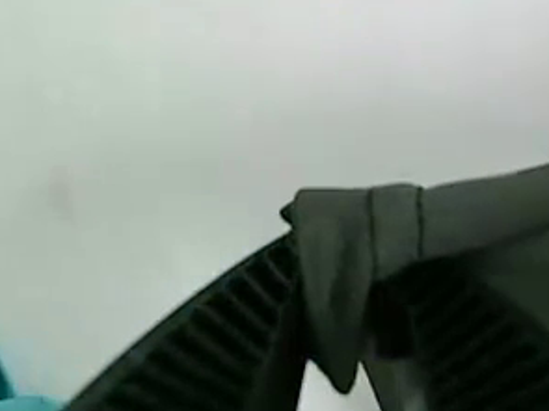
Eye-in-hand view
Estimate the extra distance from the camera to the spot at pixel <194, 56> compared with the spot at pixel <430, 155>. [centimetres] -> 4.2cm
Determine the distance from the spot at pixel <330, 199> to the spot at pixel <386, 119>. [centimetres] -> 15.9cm
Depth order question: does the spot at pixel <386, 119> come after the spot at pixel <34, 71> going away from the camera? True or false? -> False
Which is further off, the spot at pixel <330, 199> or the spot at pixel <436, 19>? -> The spot at pixel <436, 19>
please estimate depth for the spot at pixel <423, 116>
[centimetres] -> 28.0cm
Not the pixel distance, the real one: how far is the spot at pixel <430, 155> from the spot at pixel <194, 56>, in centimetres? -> 10.0cm
